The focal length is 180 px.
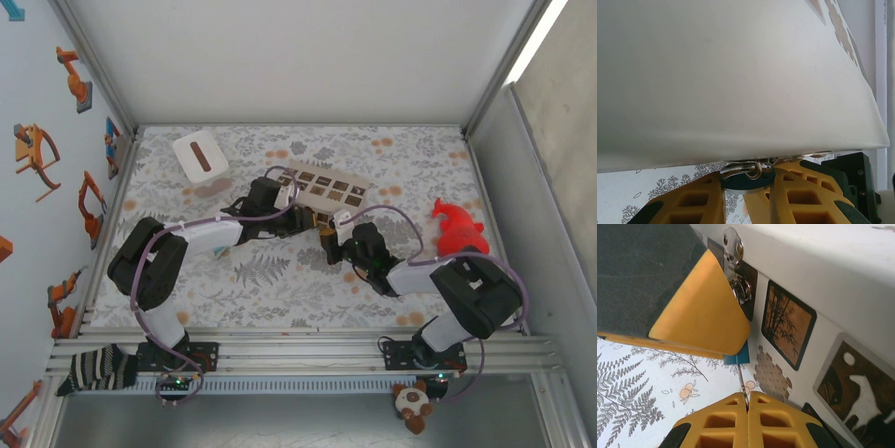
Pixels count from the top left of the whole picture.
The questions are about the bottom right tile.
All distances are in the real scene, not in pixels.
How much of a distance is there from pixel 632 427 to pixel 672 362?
0.072m

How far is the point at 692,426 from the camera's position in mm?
62

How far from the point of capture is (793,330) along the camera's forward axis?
0.066 m

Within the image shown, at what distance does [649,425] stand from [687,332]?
0.511 feet

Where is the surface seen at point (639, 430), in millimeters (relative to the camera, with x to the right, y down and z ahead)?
(-99, 88, 168)

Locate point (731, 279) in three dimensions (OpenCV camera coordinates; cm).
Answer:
(-0.8, -3.0, 9.7)

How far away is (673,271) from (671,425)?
0.513ft

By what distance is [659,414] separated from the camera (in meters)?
0.175

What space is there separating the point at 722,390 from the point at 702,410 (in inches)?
4.33

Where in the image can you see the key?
(741, 375)

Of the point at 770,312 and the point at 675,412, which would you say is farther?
the point at 675,412

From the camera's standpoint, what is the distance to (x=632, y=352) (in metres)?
0.232

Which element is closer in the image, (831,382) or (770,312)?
(831,382)

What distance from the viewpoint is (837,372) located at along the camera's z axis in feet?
0.170

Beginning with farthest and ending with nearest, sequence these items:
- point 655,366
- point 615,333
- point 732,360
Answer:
point 655,366
point 732,360
point 615,333

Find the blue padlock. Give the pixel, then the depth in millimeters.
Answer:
(736, 358), 95 millimeters

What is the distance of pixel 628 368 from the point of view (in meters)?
0.216

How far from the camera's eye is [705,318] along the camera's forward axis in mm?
64

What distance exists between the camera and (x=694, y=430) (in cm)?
6.0
